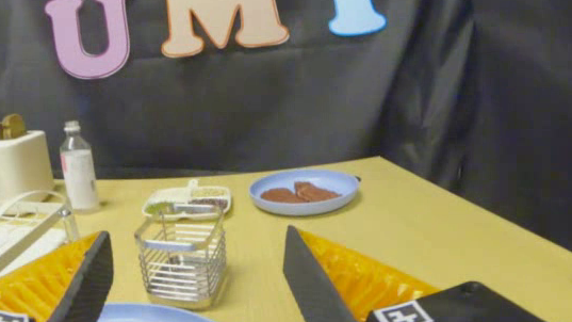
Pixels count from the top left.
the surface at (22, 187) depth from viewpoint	50.7 cm.
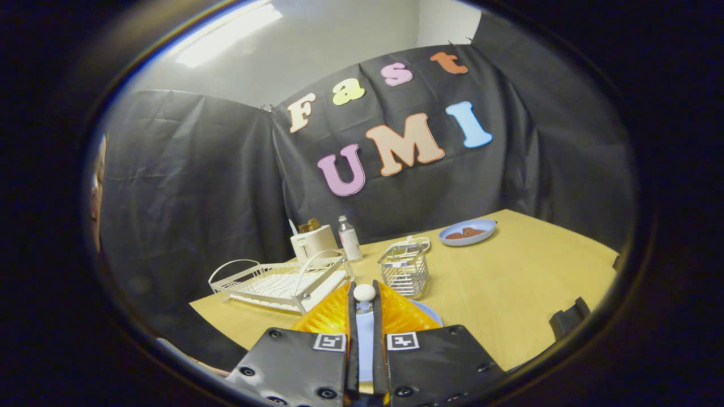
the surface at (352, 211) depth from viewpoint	105.9 cm.
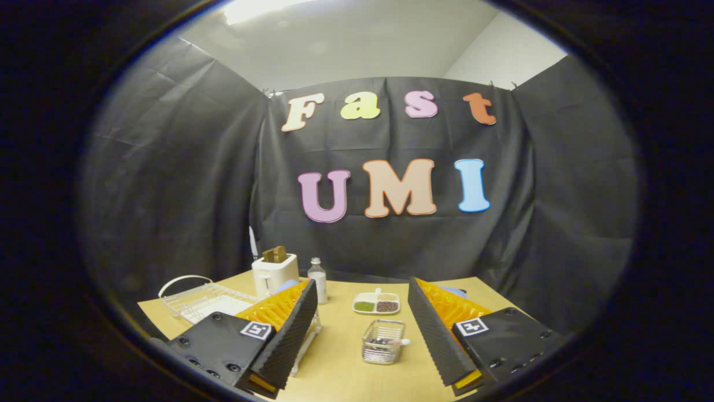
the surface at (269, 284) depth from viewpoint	51.9 cm.
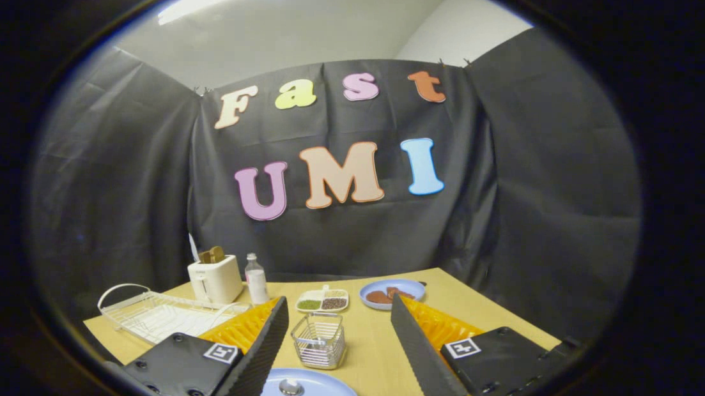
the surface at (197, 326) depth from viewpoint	32.3 cm.
